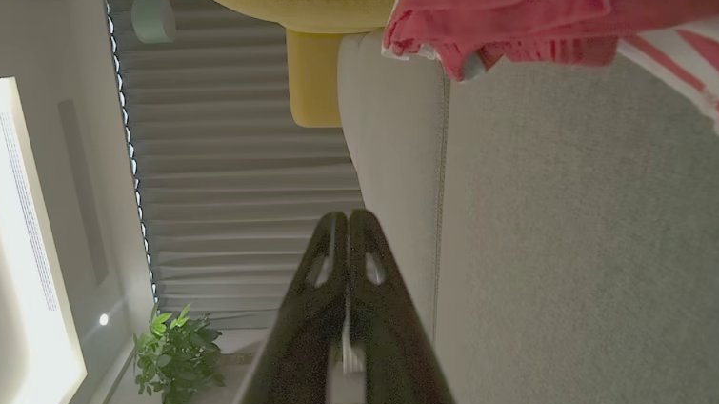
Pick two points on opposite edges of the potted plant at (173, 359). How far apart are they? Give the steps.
Actual size ~ 71.4 cm
Opposite edges: (138, 387), (213, 328)
Apparent size = sqrt((213 - 138)**2 + (387 - 328)**2) = 95 px
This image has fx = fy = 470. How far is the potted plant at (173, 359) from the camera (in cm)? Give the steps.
Distance from the camera = focal length * actual size / apparent size = 470 * 71.4 / 95 = 353.2 cm
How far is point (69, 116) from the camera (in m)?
3.54
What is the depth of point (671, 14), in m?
0.10
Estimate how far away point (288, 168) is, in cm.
401.9
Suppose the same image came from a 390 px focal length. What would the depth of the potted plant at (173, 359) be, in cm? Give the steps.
Distance from the camera = focal length * actual size / apparent size = 390 * 71.4 / 95 = 293.1 cm
